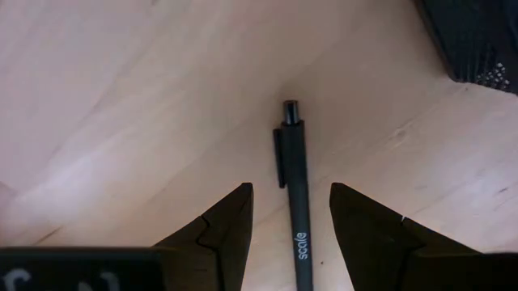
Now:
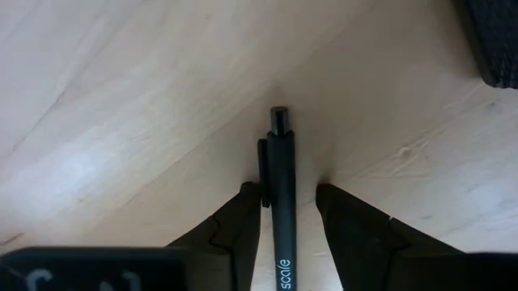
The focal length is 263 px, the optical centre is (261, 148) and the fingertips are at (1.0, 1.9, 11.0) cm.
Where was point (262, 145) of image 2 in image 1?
[277, 134]
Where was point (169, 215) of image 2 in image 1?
[194, 202]
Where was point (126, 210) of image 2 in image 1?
[155, 201]
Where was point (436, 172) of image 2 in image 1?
[425, 149]
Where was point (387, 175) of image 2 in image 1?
[386, 152]
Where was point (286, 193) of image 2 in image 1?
[299, 175]
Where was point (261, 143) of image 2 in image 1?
[275, 132]
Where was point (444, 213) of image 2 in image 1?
[435, 183]
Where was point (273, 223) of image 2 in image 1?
[290, 201]
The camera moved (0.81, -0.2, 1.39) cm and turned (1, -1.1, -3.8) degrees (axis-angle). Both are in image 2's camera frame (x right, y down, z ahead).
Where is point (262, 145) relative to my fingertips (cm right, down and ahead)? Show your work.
In image 1: (277, 134)
Lens distortion: small
With the camera's turn undone = (277, 134) rotated by (-1, 1.1, 3.8) degrees = (283, 140)
Disparity in x = 283 − 262 = 21 px
Pixels from centre = 283 − 261 = 22 px
Depth = (focal length × move right − pixels from centre × move ahead) / disparity = (263 × 0.81 − 22 × 1.39) / 21 = (213.03 − 30.58) / 21 = 182.45 / 21 = 8.7 cm
Right of the camera = (x − centre x) × depth / focal length = (262 − 261) × 8.7 / 263 = 0.0 cm
Down from the camera = (y − centre y) × depth / focal length = (145 − 148) × 8.7 / 263 = -0.1 cm
Offset = (right, down, depth) − fingertips = (0.0, -0.1, 8.7) − (1.0, 1.9, 11.0) = (-1.0, -2.0, -2.3) cm
Between the fingers? no
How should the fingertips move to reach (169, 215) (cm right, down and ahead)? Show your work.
In image 1: (194, 202)
Lens distortion: small
With the camera's turn undone = (194, 202) rotated by (-1, 1.1, 3.8) degrees = (196, 202)
Disparity in x = 196 − 169 = 27 px
Pixels from centre = 196 − 261 = -65 px
Depth = (focal length × move right − pixels from centre × move ahead) / disparity = (263 × 0.81 − (-65) × 1.39) / 27 = (213.03 − (-90.35)) / 27 = 303.38 / 27 = 11.2 cm
Right of the camera = (x − centre x) × depth / focal length = (169 − 261) × 11.2 / 263 = -3.9 cm
Down from the camera = (y − centre y) × depth / focal length = (215 − 148) × 11.2 / 263 = 2.9 cm
Offset = (right, down, depth) − fingertips = (-3.9, 2.9, 11.2) − (1.0, 1.9, 11.0) = (-4.9, 1.0, 0.2) cm
Between the fingers? maybe
